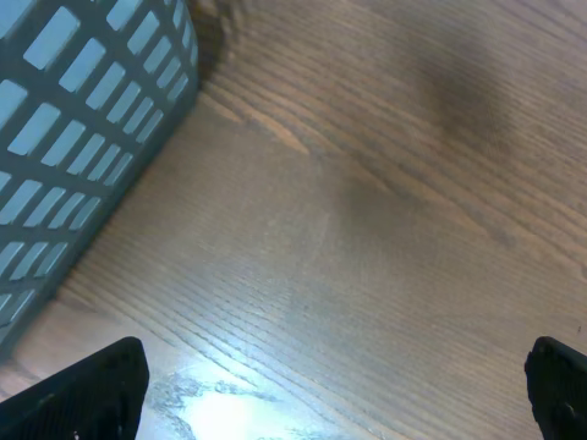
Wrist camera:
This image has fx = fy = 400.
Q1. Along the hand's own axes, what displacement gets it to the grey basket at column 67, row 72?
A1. 118 mm left, then 54 mm up, then 117 mm forward

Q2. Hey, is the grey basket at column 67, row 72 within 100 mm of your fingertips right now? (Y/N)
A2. N

